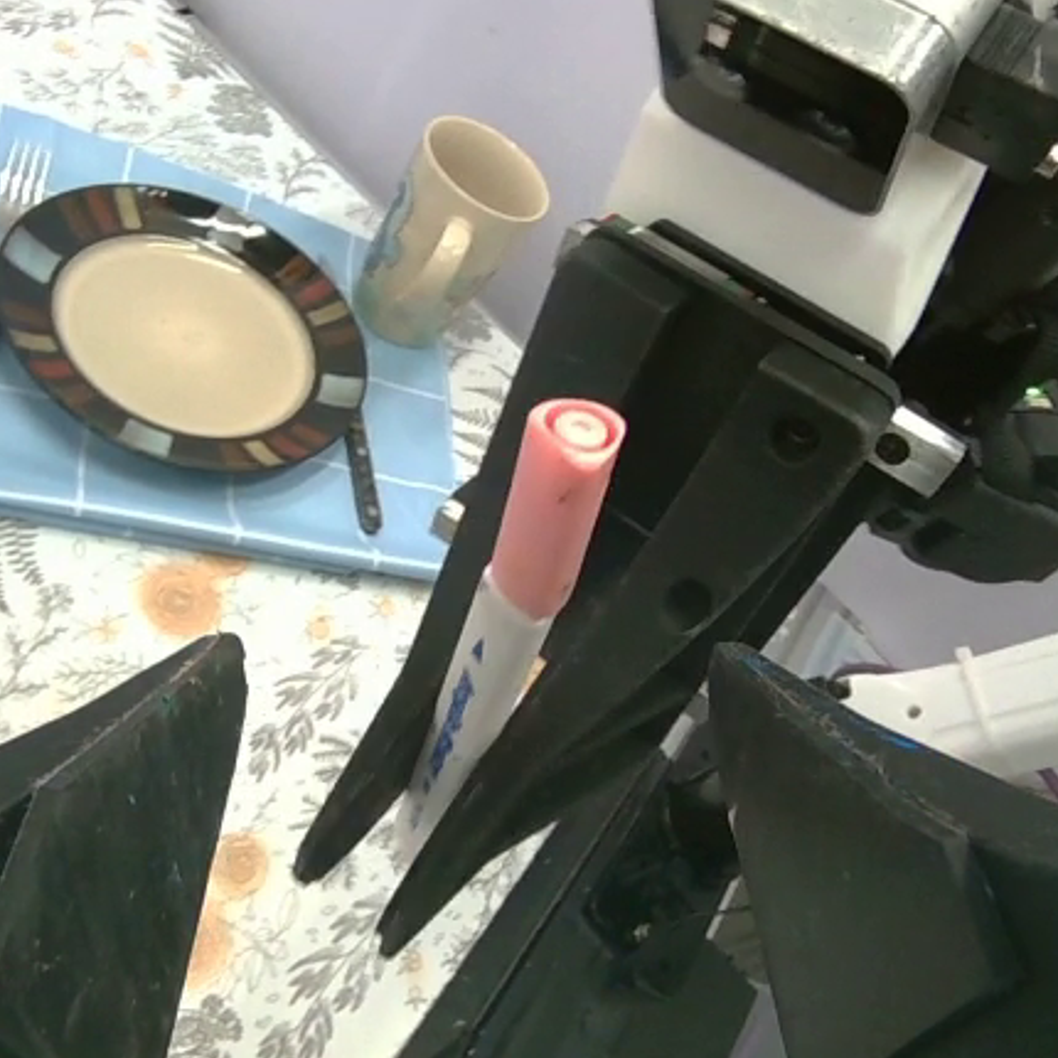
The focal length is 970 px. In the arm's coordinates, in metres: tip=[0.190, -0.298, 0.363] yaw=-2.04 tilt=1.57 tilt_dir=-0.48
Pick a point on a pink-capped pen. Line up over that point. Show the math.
Pink-capped pen: pixel (569, 449)
Spot straight below the gripper: (473, 662)
Offset right in the image ≈ -0.012 m, after correcting for the viewing angle (in raw pixels, the point is right of the landing spot)
Offset up in the image ≈ 0.003 m
Image right, in the arm's axes = (cos(yaw), sin(yaw)) = (cos(-2.04), sin(-2.04)) = (-0.452, -0.892)
Image up, in the arm's axes = (-sin(yaw), cos(yaw)) = (0.892, -0.452)
Move = offset right × image right + offset up × image up = -0.012 × (-0.452, -0.892) + 0.003 × (0.892, -0.452) = (0.008, 0.009) m
Goal = tip + move = (0.190, -0.298) + (0.008, 0.009) = (0.198, -0.289) m
Length of the move = √(0.008² + 0.009²) = 0.012 m
Lined up before the move (within 0.02 m)? 0.012 < 0.02, so yes
